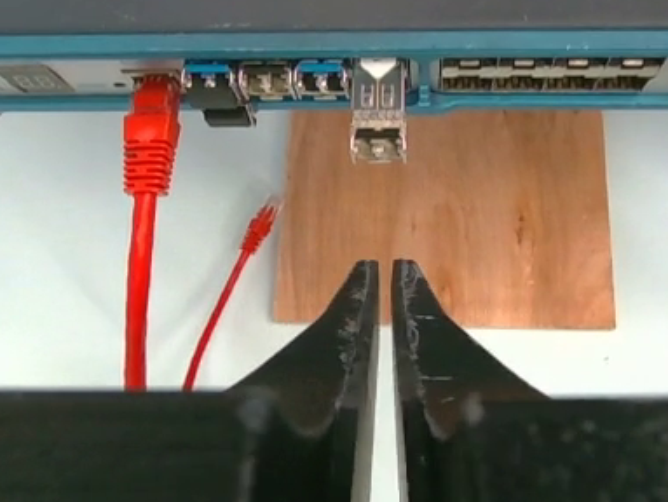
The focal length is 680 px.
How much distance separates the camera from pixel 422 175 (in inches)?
18.00

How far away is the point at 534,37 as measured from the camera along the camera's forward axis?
0.157 meters

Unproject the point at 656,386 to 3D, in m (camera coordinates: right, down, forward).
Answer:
(0.202, 0.085, 0.418)

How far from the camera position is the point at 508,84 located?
0.185 metres

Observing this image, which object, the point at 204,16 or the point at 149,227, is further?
the point at 149,227

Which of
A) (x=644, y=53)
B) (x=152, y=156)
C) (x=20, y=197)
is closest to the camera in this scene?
(x=644, y=53)

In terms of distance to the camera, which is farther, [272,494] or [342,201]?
[342,201]

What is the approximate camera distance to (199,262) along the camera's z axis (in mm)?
481

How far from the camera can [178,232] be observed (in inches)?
19.19

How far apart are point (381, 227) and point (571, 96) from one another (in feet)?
0.881

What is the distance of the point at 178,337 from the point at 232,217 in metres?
0.089

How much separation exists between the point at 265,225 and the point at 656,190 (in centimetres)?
26.6

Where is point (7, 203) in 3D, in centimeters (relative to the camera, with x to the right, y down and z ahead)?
(-23.7, -3.6, 51.5)

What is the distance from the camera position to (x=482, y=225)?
0.445 m

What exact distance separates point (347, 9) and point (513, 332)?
12.40 inches

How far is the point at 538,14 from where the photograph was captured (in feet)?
0.515

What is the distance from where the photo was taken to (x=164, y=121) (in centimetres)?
18.9

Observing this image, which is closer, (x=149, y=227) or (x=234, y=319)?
(x=149, y=227)

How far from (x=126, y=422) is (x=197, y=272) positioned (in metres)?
0.452

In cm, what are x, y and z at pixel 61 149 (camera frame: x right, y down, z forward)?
(-20.1, -7.6, 51.7)

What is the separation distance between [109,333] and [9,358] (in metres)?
0.071

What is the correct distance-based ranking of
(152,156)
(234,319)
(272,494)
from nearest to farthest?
(272,494), (152,156), (234,319)

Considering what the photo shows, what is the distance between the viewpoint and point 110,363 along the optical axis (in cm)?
47.8
